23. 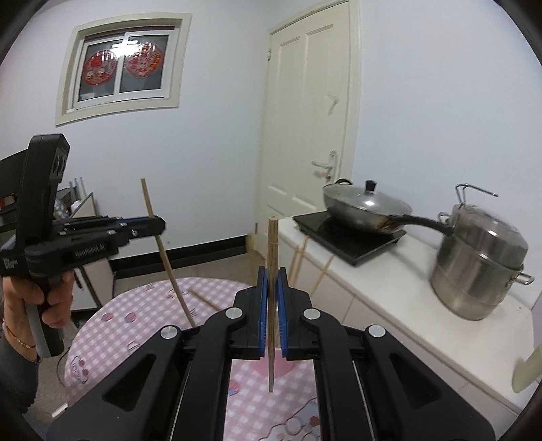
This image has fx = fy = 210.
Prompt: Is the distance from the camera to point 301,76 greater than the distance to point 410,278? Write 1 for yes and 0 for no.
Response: 1

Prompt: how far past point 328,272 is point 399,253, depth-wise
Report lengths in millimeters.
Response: The depth gap between point 328,272 and the farther point 399,253 is 82 millimetres.

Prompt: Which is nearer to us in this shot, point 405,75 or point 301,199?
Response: Out of point 405,75 and point 301,199, closest to the camera is point 405,75.

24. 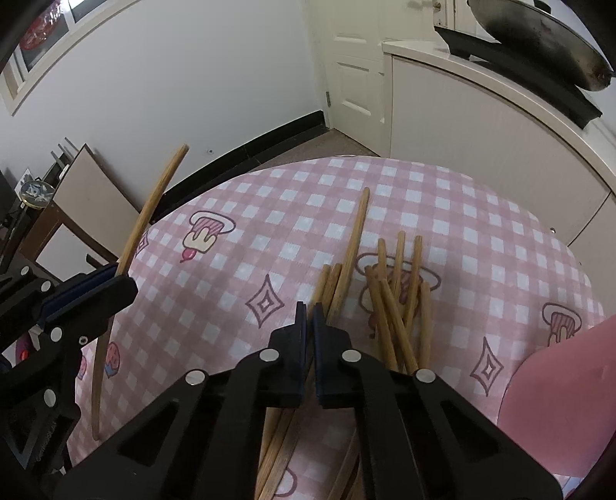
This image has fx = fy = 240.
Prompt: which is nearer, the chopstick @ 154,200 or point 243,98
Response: For the chopstick @ 154,200 versus point 243,98, closer to the camera is the chopstick @ 154,200.

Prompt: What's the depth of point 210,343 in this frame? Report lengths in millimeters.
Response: Seen from the camera, point 210,343 lies at a depth of 135 millimetres.

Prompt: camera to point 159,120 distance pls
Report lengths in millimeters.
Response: The camera is separated from point 159,120 by 963 millimetres.

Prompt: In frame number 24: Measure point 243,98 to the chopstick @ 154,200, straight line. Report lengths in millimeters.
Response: Between point 243,98 and the chopstick @ 154,200, the distance is 1389 millimetres.

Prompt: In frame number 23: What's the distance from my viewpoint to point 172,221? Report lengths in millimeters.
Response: Seen from the camera, point 172,221 lies at a depth of 1611 millimetres.

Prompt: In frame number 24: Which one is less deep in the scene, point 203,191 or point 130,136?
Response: Between point 203,191 and point 130,136, the one that comes first in depth is point 130,136.

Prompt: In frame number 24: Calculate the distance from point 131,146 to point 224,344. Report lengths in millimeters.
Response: A straight line from point 131,146 to point 224,344 would be 1396 millimetres long.

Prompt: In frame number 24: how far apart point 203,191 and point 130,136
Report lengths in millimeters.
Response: The distance of point 203,191 from point 130,136 is about 600 millimetres.

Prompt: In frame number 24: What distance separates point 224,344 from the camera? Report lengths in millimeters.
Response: Point 224,344 appears at a camera distance of 134 millimetres.

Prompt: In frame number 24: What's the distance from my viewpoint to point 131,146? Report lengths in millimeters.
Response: From where the picture was taken, point 131,146 is about 958 millimetres away.

